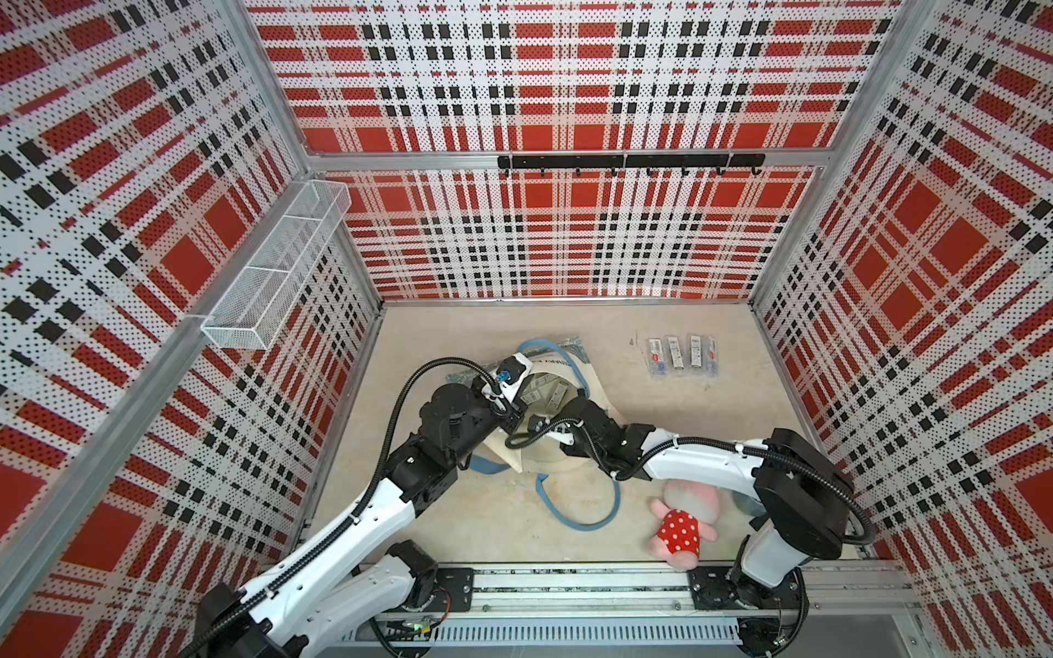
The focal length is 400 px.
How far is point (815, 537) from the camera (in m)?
0.445
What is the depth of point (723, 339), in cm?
111.5
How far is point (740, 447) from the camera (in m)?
0.492
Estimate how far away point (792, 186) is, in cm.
98.5
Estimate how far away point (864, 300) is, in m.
0.857
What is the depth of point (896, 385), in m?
0.779
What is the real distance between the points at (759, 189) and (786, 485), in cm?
80.5
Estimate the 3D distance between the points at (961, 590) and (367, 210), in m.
1.416
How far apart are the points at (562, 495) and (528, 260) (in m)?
0.659
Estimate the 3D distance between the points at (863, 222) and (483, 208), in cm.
86.4
